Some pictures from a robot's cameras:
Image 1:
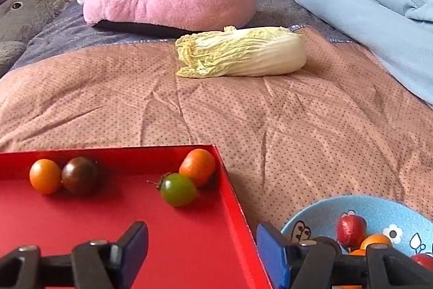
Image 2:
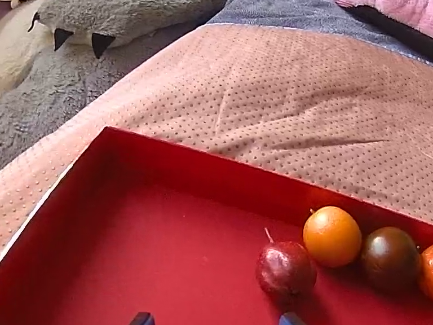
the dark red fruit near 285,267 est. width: 3.2 centimeters
